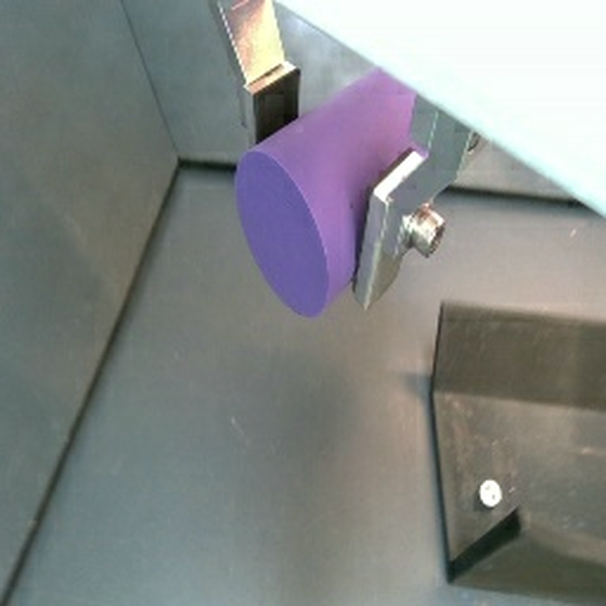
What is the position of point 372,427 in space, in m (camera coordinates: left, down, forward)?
(-0.045, 0.054, 0.217)

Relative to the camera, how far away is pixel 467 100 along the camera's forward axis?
6.7 cm

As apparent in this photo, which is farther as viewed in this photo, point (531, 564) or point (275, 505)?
point (275, 505)

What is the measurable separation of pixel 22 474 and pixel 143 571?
0.07 meters

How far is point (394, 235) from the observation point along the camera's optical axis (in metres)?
0.12

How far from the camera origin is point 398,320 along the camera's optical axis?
0.25m

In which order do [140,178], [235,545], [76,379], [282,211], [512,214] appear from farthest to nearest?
[512,214], [140,178], [76,379], [235,545], [282,211]

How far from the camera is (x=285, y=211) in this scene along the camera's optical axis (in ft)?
0.43

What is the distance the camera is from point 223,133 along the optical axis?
31.7 cm

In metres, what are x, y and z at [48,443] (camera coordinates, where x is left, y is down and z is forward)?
(0.132, 0.056, 0.197)

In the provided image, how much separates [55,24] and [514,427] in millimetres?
356

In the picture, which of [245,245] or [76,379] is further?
[245,245]

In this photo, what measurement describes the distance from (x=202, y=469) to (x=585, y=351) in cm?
22.3

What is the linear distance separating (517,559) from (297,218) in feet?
0.42

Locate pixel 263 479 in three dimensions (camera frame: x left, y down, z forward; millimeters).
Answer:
(17, 71, 203)

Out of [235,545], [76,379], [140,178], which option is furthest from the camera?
[140,178]

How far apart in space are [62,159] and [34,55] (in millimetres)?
55

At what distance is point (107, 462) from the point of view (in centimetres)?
20.6

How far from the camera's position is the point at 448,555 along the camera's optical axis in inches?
7.15

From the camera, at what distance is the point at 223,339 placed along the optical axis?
0.805ft

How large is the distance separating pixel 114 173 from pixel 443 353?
242 mm

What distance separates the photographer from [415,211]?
0.11 metres
